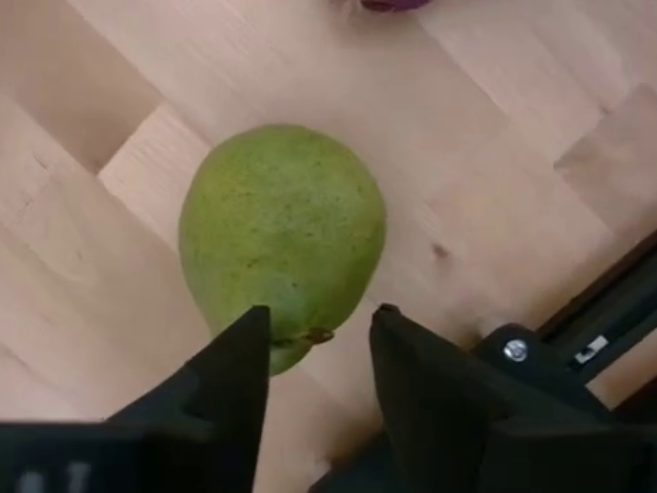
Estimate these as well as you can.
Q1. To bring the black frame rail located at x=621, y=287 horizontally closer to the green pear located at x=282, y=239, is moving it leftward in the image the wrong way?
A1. No.

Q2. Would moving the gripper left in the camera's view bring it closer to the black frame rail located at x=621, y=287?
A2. No.

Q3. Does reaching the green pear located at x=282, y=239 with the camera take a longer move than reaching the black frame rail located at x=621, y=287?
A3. No.

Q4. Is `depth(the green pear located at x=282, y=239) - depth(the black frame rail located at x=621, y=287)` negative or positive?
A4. Negative.

